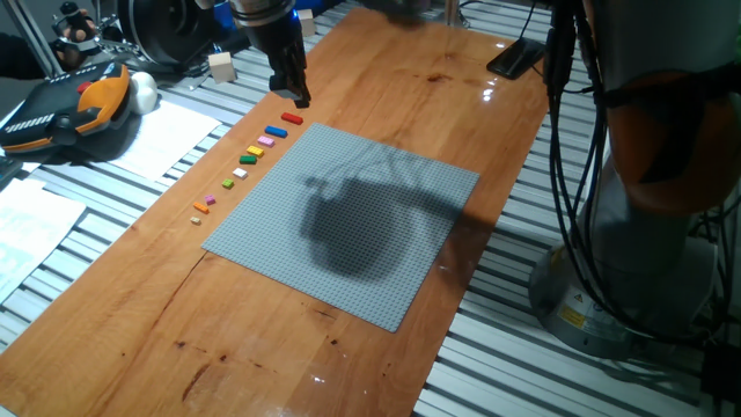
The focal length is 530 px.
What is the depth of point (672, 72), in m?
0.46
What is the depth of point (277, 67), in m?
0.74
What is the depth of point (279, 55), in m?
0.73
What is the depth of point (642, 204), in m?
0.53
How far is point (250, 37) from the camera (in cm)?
72.3
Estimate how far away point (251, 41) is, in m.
0.73
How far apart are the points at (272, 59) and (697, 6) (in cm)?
50.5
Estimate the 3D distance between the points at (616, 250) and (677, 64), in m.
0.27
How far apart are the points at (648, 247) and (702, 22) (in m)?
0.30
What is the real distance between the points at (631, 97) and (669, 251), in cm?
25.8
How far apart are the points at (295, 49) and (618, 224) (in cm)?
50.2
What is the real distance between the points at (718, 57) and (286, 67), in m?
0.52
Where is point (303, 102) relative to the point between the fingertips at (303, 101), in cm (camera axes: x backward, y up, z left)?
2.4, -0.7, -0.3
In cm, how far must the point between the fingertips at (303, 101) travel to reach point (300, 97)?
3.4
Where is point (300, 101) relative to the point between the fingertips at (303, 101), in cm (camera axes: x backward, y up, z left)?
3.5, -0.7, 0.1
